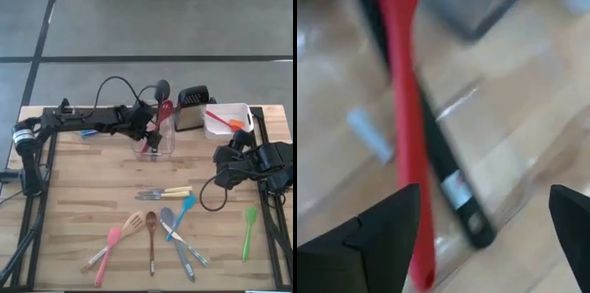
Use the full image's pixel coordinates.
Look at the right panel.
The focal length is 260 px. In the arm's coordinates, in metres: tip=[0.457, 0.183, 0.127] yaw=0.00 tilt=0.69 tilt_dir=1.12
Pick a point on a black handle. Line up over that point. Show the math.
Black handle: at (442, 176)
Where the gripper would land: (430, 206)
Error right in the image: about 0.002 m
Error up in the image: about 0.020 m
Image right, in the arm's axes = (cos(yaw), sin(yaw)) = (cos(0.00), sin(0.00)) = (1.000, 0.000)
Image up, in the arm's axes = (-sin(yaw), cos(yaw)) = (0.000, 1.000)
Move = error right * image right + error up * image up = 0.002 * (1.000, 0.000) + 0.020 * (0.000, 1.000) = (0.002, 0.020) m
Target = tip + move = (0.457, 0.183) + (0.002, 0.020) = (0.459, 0.203) m
Distance to move = sqrt(0.002^2 + 0.020^2) = 0.02010 m
Already lined up (within 0.02 m)? 0.02010 >= 0.02, so no
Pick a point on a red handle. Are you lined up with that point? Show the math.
Red handle: at (405, 129)
Where the gripper would land: (430, 206)
Error right in the image: about -0.028 m
Error up in the image: about 0.044 m
Image right, in the arm's axes = (cos(yaw), sin(yaw)) = (cos(0.00), sin(0.00)) = (1.000, 0.000)
Image up, in the arm's axes = (-sin(yaw), cos(yaw)) = (0.000, 1.000)
Move = error right * image right + error up * image up = -0.028 * (1.000, 0.000) + 0.044 * (0.000, 1.000) = (-0.028, 0.044) m
Target = tip + move = (0.457, 0.183) + (-0.028, 0.044) = (0.429, 0.227) m
Distance to move = sqrt((-0.028)^2 + 0.044^2) = 0.052 m
Lined up (within 0.02 m)? 0.052 >= 0.02, so no
